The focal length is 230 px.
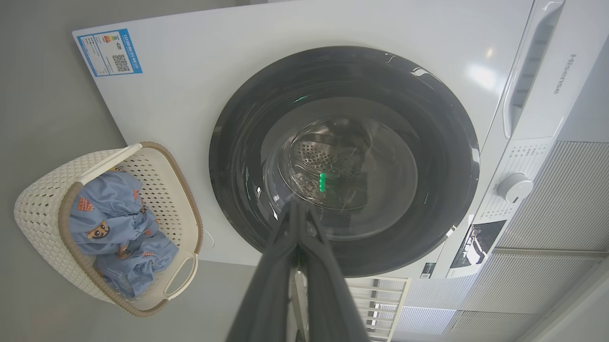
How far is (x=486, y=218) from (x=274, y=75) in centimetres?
47.7

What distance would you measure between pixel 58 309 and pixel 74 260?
186 mm

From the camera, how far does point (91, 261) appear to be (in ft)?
1.268

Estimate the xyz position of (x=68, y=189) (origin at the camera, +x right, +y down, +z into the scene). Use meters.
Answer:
(-0.297, 0.032, 0.285)

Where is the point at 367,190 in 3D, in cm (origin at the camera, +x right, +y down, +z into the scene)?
(12.8, 5.3, 47.9)

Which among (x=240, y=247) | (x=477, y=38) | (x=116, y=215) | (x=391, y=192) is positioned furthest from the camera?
(x=240, y=247)

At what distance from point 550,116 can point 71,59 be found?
766 millimetres

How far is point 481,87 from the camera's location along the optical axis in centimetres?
32.8

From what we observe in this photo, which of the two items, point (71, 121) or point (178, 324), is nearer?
point (71, 121)

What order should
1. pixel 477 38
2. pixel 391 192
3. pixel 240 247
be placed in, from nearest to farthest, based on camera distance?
pixel 477 38, pixel 391 192, pixel 240 247

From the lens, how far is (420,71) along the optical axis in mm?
302

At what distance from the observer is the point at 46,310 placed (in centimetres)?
33.9

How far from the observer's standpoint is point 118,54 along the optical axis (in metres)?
0.362

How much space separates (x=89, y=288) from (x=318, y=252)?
17.58 inches

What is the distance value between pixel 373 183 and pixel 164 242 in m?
0.430

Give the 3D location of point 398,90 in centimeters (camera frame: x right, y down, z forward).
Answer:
(12.9, -10.2, 32.3)

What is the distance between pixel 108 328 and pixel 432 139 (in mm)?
691

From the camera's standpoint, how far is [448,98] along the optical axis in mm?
312

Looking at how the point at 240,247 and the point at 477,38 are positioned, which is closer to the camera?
the point at 477,38

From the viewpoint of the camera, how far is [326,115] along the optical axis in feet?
1.280

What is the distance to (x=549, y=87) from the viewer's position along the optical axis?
31.7 cm

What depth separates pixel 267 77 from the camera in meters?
0.330

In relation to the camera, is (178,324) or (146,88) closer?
(146,88)
